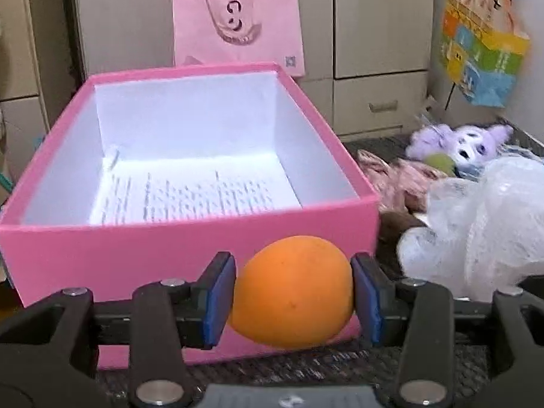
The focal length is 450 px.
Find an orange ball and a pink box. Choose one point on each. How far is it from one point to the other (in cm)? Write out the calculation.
Orange ball: pixel (294, 289), depth ≈ 13.2 cm
Pink box: pixel (230, 154), depth ≈ 50.1 cm
Difference across the image ≈ 7.9 cm
Depth difference = 50.1 - 13.2 = 36.9 cm
Distance = √(difference across the image² + depth difference²) = √(7.9² + 36.9²) = 37.7 cm
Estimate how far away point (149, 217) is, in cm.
39.5
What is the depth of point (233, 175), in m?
0.466
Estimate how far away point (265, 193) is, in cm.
43.5
